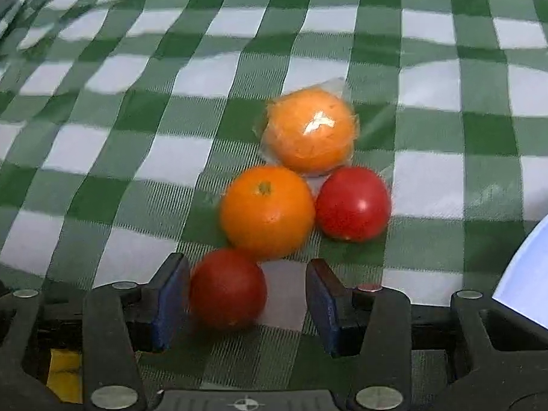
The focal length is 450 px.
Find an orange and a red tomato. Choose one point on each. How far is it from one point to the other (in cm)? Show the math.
Orange: at (266, 213), depth ≈ 17.0 cm
Red tomato: at (353, 204), depth ≈ 17.0 cm
Offset in the image plane ≈ 3.4 cm
Depth offset = 17.0 − 17.0 = 0.0 cm
Straight-line distance = √(offset in the image plane² + depth offset²) = √(3.4² + 0.0²) = 3.4 cm
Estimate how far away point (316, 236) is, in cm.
18.5
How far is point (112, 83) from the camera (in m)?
0.26
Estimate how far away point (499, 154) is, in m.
0.18
